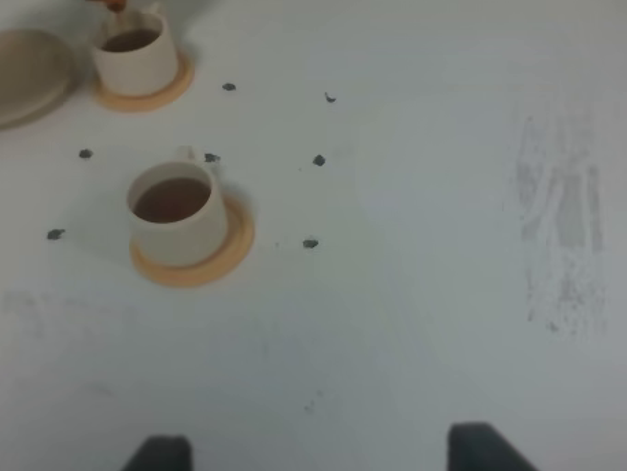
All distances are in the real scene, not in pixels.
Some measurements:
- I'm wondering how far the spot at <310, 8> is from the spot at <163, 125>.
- Approximately 0.160 metres.
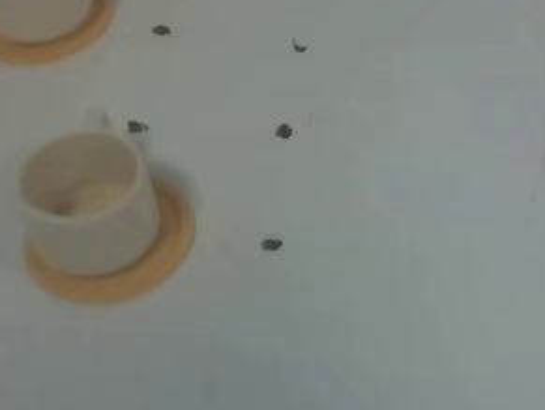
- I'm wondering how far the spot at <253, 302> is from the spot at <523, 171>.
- Approximately 0.134 metres.
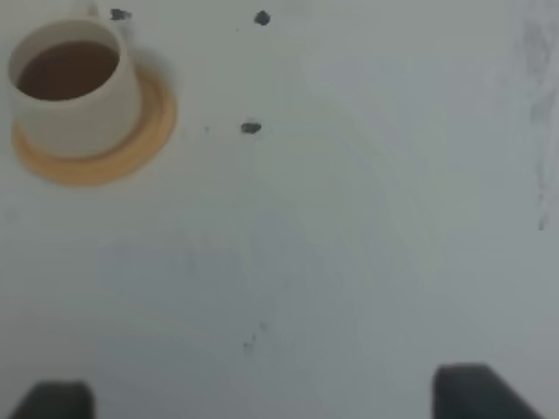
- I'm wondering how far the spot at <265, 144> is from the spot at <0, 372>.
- Approximately 0.147 metres.
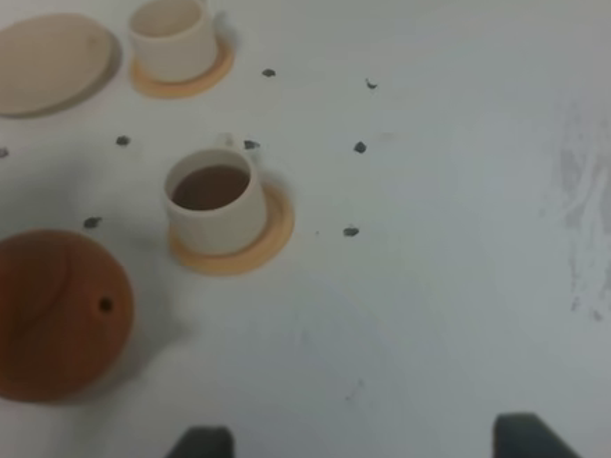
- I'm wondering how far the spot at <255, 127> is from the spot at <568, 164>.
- Approximately 0.199 metres.
